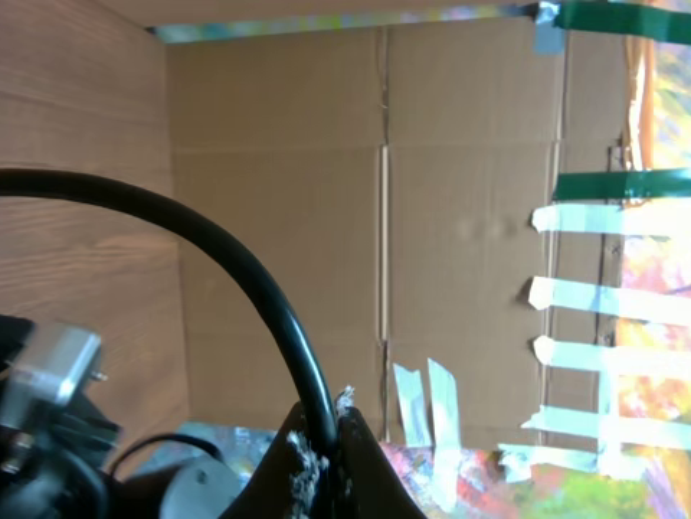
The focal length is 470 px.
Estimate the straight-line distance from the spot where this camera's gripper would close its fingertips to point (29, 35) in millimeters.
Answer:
736

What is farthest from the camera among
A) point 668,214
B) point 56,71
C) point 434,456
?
point 434,456

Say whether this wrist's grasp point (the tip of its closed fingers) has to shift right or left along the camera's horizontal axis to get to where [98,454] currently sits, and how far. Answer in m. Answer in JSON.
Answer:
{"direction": "left", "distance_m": 0.123}

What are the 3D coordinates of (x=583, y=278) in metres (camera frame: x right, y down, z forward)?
(0.421, 0.034, 0.836)

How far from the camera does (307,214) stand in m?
0.917

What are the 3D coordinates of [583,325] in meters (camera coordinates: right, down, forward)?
(0.428, 0.118, 0.850)

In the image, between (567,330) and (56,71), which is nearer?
(56,71)

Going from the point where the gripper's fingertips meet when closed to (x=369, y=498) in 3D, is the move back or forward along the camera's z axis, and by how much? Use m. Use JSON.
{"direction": "back", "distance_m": 0.037}

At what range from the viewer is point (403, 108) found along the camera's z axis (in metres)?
0.847

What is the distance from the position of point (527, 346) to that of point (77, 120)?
2.790 feet

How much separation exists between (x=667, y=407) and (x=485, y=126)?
0.601 m

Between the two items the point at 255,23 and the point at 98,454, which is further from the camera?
the point at 255,23

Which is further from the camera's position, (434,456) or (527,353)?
(434,456)

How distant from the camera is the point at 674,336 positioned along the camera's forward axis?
32.56 inches

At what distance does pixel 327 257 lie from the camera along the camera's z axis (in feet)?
3.025

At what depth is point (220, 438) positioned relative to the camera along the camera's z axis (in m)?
1.054

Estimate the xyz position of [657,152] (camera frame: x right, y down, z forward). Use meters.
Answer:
(0.514, -0.177, 0.780)

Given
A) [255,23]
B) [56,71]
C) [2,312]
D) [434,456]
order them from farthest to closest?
[434,456] > [255,23] > [56,71] > [2,312]

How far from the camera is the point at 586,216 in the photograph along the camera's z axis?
2.681 ft

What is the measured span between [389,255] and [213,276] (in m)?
0.373

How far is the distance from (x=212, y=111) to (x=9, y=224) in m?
0.459

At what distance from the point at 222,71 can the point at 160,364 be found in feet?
1.937

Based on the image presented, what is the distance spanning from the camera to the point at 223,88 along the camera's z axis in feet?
3.001

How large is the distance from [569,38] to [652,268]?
1.359 ft

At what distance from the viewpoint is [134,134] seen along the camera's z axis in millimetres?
829

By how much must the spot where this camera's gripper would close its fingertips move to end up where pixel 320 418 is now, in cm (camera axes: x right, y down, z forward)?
(-0.1, -0.5, -1.1)

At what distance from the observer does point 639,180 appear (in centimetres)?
79.2
